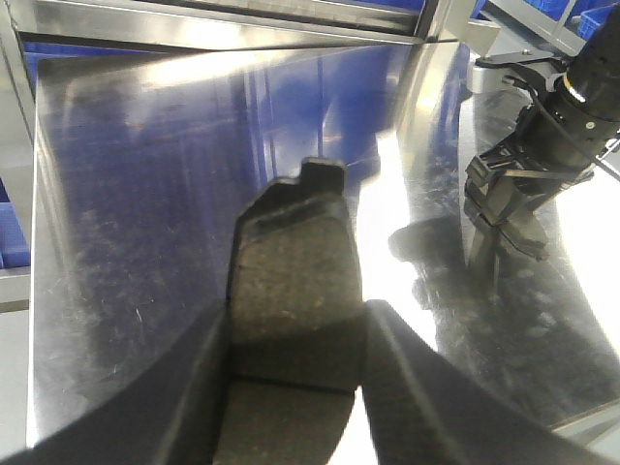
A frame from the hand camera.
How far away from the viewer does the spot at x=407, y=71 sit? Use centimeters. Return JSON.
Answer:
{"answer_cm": 67.4}
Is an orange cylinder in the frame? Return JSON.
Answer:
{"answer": false}
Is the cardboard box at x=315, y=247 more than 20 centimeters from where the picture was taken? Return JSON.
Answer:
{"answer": null}
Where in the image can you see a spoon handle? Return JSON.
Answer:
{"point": null}
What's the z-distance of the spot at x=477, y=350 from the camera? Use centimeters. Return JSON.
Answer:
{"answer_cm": 36.2}
